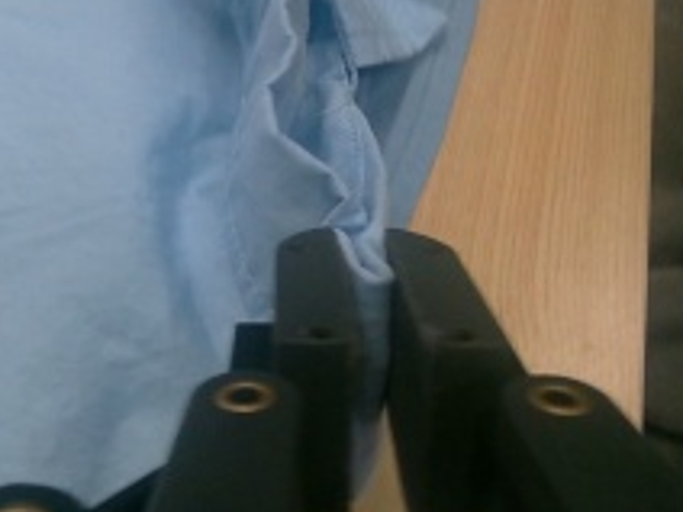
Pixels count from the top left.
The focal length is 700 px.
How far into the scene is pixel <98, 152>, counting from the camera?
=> 0.152m from the camera.
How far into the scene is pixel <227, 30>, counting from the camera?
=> 0.178m from the camera.
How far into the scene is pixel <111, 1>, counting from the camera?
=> 0.177m from the camera.
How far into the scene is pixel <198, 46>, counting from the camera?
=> 0.174m from the camera.
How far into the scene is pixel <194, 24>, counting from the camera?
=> 0.177m from the camera.
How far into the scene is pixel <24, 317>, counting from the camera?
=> 0.130m from the camera.
